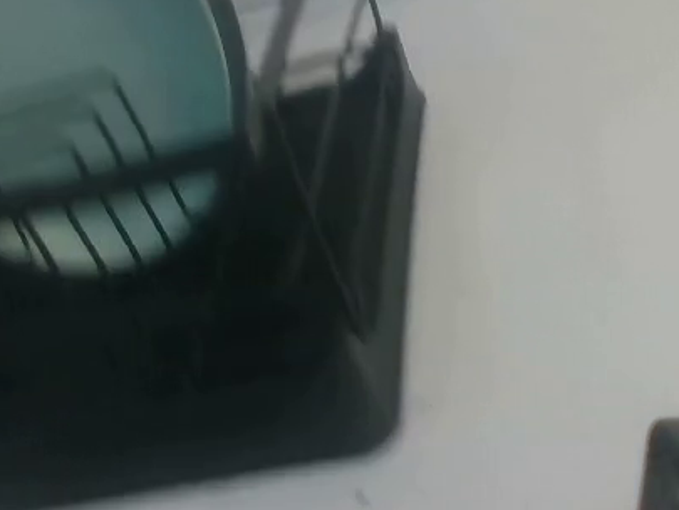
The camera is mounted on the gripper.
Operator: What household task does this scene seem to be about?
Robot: It seems to be about placing or picking up dishes at a drying rack.
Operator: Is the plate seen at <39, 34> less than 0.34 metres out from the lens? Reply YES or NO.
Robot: NO.
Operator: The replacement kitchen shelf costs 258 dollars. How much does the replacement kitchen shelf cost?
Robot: The replacement kitchen shelf costs 258 dollars.
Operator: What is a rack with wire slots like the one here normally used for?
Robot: Holding dishes while they dry
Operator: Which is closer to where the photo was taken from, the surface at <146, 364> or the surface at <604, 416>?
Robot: surface at <604, 416>
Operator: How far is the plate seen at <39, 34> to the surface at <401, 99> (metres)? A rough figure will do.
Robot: 0.20
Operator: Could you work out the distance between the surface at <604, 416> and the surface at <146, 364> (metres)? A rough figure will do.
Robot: 0.18
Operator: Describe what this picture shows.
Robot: A blurry close-up shows a dark dish rack with wire dividers and a pale blue-green round plate in it, on a white surface.
